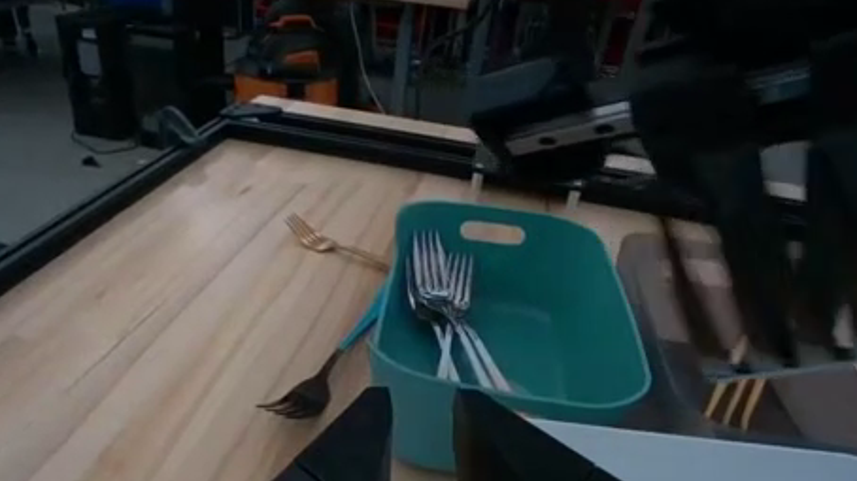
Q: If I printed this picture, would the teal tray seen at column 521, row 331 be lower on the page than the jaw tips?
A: no
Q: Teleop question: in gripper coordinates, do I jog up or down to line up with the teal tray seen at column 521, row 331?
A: down
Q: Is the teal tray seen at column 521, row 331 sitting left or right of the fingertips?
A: right
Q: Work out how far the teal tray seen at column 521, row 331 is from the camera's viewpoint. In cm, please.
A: 46.3
